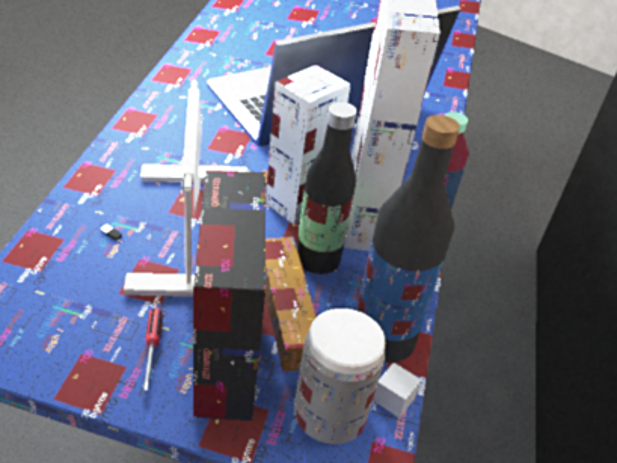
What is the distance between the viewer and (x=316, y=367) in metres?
0.672

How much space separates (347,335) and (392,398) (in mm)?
128

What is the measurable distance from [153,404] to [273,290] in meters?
0.198

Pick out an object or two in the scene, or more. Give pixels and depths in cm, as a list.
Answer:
- screwdriver (153, 338): 79.5 cm
- cube (395, 389): 76.4 cm
- box (287, 300): 83.2 cm

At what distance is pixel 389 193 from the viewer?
0.908 m

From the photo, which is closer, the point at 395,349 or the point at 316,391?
the point at 316,391

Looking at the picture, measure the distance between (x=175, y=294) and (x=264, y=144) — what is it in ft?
1.178

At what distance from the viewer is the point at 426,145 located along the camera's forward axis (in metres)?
0.670

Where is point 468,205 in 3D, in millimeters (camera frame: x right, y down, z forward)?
(480, -78, 2236)

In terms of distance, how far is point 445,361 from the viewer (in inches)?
69.44

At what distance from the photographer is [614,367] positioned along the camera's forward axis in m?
1.268

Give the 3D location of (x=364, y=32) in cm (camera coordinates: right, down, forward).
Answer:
(7.9, -29.0, 104.7)

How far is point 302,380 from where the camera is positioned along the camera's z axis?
0.708 meters

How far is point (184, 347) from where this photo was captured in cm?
81.2

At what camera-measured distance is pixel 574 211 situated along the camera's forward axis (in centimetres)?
179.9

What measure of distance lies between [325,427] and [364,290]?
16.0 centimetres
